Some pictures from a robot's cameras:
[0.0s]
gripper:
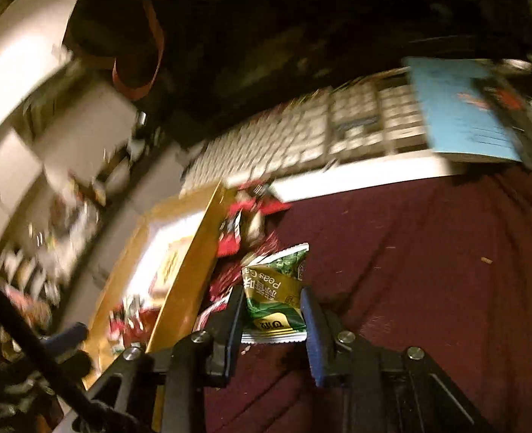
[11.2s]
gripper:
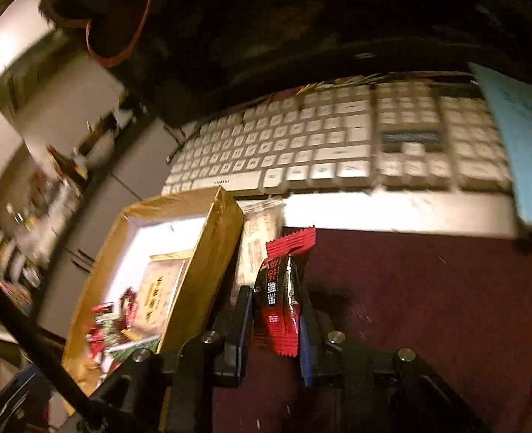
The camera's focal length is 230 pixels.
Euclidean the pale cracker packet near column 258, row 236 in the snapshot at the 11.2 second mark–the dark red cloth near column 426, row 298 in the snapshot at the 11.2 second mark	14.0cm.
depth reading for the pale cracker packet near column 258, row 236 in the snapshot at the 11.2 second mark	20.0cm.
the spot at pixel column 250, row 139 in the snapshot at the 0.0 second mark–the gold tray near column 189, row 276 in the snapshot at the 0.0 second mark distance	22.5cm.
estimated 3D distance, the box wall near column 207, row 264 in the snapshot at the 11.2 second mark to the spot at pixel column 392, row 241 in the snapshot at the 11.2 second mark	14.5cm.
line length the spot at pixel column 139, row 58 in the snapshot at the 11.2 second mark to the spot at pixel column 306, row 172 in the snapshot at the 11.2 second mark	31.2cm.
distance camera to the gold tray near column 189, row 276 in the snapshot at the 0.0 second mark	21.4cm.
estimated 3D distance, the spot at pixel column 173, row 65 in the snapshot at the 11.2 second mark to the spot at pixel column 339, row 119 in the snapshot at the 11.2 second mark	24.5cm.
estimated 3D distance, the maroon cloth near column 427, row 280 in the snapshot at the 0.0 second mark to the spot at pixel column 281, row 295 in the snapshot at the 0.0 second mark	9.5cm.
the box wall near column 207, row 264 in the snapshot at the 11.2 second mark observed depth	18.8cm.
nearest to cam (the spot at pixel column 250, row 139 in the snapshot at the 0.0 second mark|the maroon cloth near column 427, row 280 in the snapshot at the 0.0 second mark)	The maroon cloth near column 427, row 280 in the snapshot at the 0.0 second mark.
